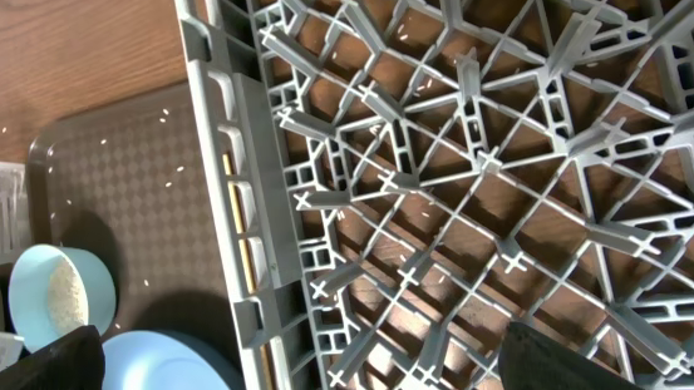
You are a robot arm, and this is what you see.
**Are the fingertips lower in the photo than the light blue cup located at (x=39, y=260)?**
Yes

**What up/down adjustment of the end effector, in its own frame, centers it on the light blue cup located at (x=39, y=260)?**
15.3 centimeters down

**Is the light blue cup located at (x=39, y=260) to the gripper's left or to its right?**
Left

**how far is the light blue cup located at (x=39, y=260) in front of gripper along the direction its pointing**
Roughly 29.0 centimeters

